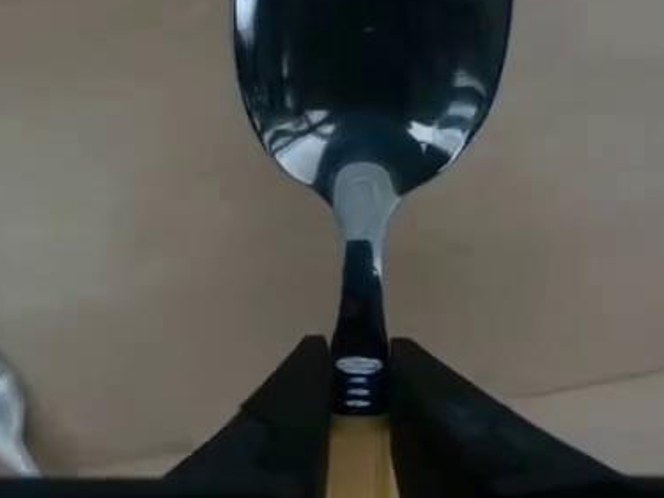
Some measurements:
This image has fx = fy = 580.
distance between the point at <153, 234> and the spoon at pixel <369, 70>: 6.2 cm
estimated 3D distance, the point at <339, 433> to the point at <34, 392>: 9.1 cm
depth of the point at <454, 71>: 9.9 cm
